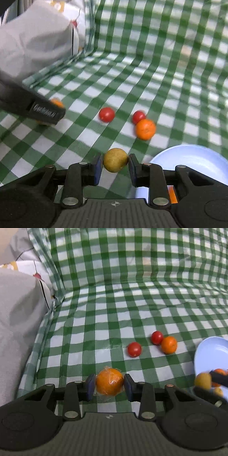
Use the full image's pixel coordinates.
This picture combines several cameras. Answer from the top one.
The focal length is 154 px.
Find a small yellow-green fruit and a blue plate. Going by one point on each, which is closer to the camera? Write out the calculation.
Small yellow-green fruit: at (115, 160), depth ≈ 13.5 cm
Blue plate: at (199, 155), depth ≈ 24.4 cm
Depths: 13.5 < 24.4
Closer to the camera: small yellow-green fruit
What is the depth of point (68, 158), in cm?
23.8
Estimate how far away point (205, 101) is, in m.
0.38
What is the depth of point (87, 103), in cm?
33.6
